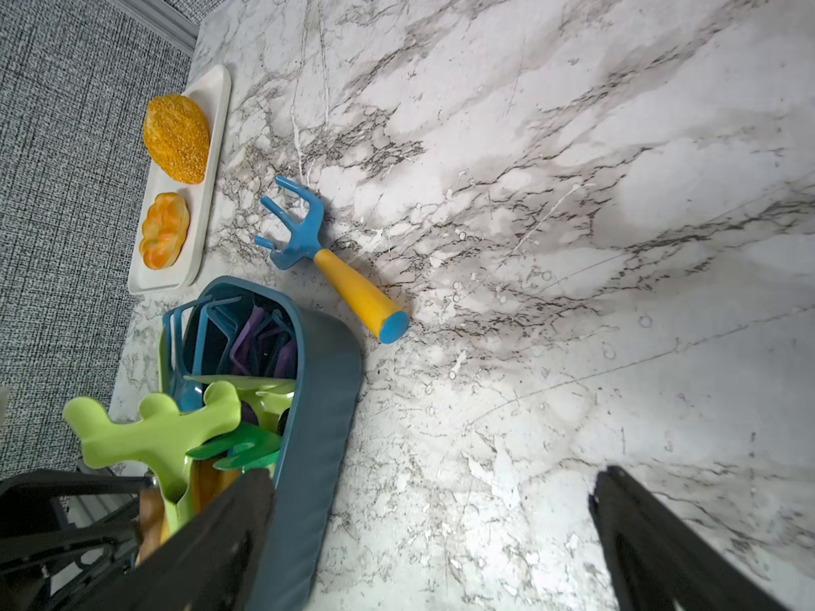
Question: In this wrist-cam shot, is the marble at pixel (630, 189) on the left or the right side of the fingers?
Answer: right

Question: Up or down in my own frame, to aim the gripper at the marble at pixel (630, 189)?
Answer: up

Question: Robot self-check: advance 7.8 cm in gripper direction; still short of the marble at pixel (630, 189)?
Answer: yes

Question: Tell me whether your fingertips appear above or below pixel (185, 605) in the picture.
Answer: above

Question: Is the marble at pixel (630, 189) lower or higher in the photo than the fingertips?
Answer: higher

